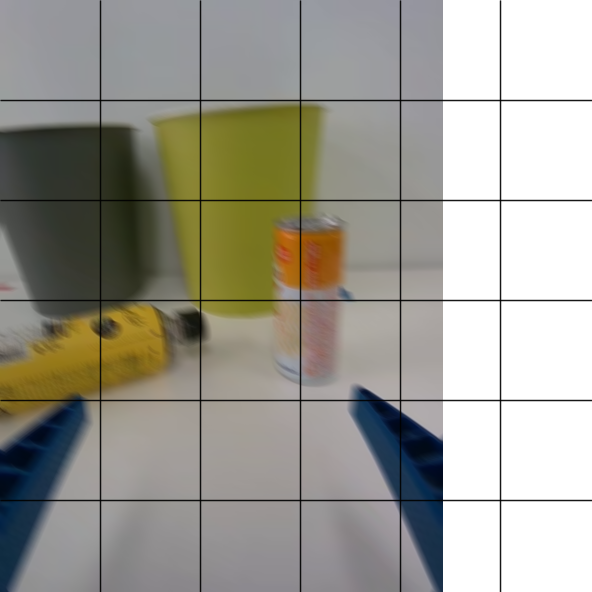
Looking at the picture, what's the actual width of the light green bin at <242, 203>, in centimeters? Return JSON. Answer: {"estimate_cm": 16.9}
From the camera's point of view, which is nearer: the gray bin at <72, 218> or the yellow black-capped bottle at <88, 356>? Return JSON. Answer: {"estimate": "yellow black-capped bottle"}
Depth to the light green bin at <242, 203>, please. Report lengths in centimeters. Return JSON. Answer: {"estimate_cm": 39.3}
